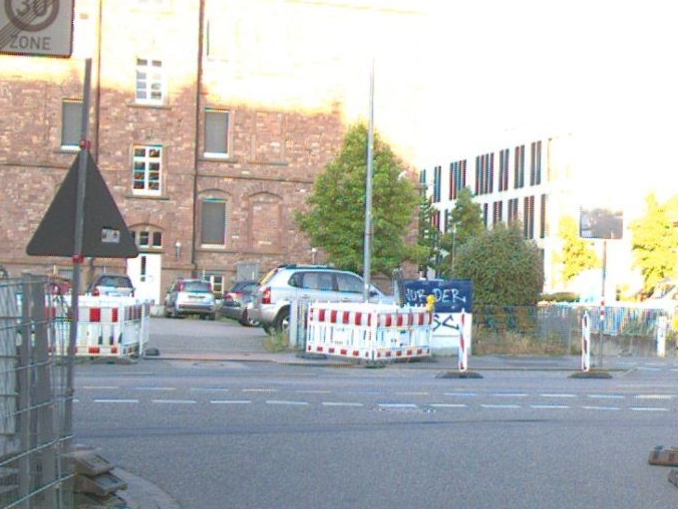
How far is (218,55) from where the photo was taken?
73.1 meters

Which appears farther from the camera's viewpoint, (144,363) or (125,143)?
(125,143)

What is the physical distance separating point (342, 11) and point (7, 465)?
220 feet

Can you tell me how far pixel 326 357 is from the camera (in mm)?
33769

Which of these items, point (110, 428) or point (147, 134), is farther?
point (147, 134)

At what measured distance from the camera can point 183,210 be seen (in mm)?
71847

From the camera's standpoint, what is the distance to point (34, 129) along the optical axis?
71195 mm

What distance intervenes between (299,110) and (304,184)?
3.15m

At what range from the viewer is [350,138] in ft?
219

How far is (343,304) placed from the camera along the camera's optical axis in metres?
39.7

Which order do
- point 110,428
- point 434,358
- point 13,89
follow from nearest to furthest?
point 110,428 < point 434,358 < point 13,89

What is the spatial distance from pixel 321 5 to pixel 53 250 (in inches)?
620

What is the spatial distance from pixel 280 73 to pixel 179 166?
6.14 meters

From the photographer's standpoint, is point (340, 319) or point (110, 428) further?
point (340, 319)

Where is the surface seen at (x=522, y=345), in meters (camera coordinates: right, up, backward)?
(4.24, -2.03, -37.46)

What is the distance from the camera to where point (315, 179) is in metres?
73.6

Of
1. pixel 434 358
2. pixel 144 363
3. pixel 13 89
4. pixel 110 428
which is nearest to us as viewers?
pixel 110 428

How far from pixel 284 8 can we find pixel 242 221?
9.29 metres

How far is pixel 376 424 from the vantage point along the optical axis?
731 inches

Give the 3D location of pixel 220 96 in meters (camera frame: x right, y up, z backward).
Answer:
(-5.19, 6.63, -72.84)

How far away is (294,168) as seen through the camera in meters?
73.5

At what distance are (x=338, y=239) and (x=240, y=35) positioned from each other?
1194 centimetres

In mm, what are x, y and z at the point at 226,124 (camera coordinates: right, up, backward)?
(-4962, 5462, -73047)
